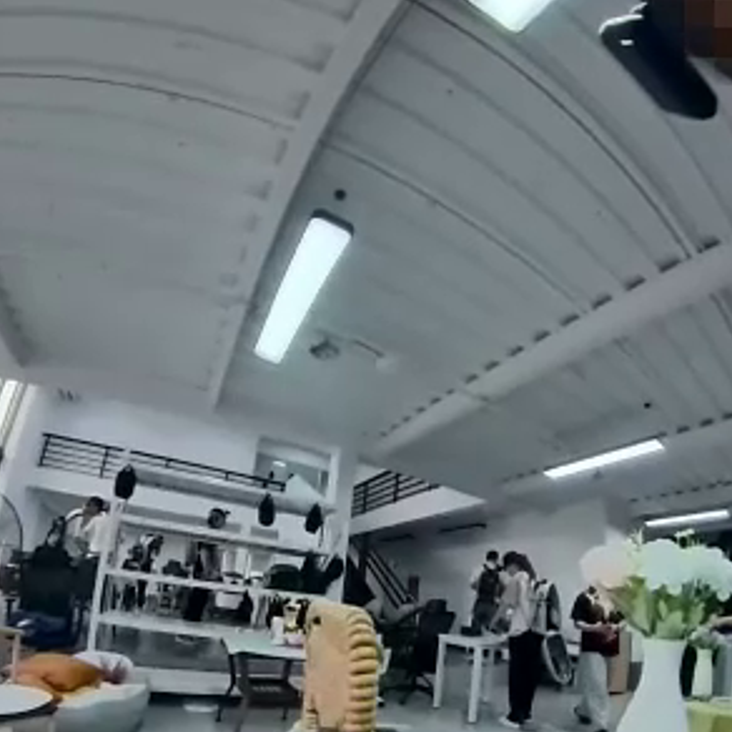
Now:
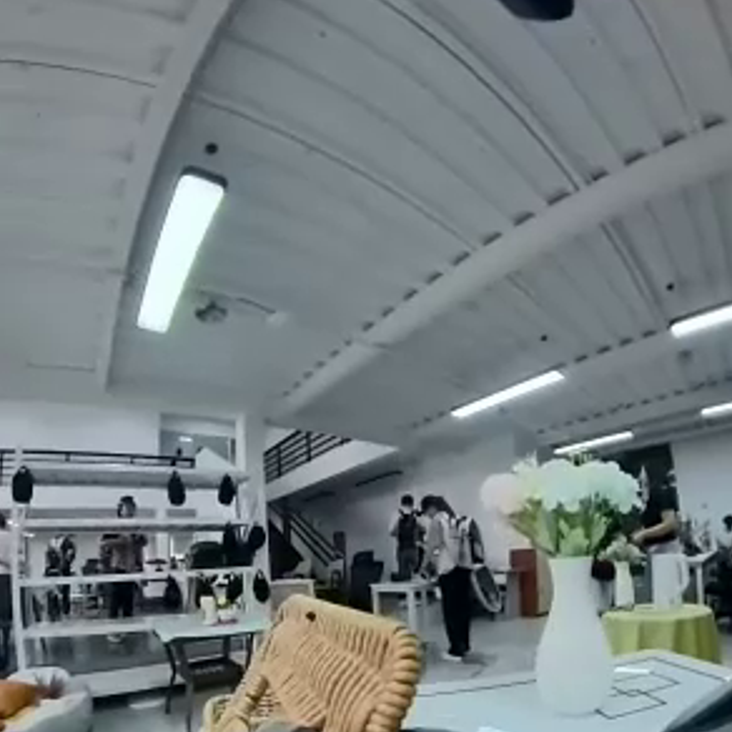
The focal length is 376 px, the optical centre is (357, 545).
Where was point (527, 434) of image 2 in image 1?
[619, 502]
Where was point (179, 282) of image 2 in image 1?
[298, 317]
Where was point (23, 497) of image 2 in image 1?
[124, 493]
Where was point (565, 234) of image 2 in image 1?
[675, 302]
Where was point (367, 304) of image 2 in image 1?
[473, 357]
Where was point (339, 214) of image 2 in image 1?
[455, 268]
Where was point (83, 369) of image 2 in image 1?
[197, 386]
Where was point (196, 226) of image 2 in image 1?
[320, 267]
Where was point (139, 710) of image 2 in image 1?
[192, 713]
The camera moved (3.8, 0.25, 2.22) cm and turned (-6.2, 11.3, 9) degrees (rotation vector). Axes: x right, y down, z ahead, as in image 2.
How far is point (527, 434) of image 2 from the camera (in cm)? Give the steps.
In image 1: (619, 502)
Lens distortion: too large to triangulate
Depth by eye ≈ 525.8 cm
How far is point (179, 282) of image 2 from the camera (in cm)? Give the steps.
In image 1: (298, 317)
Lens distortion: too large to triangulate
Depth by eye ≈ 166.4 cm
